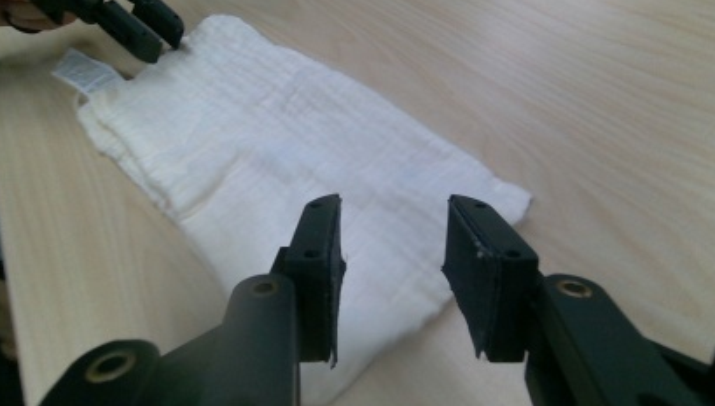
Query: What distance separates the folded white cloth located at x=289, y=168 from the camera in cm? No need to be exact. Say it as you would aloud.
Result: twenty-two centimetres
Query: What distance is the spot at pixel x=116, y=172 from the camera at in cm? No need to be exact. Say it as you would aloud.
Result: twenty-four centimetres
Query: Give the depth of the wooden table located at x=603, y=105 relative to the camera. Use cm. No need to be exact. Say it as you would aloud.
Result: twenty-one centimetres
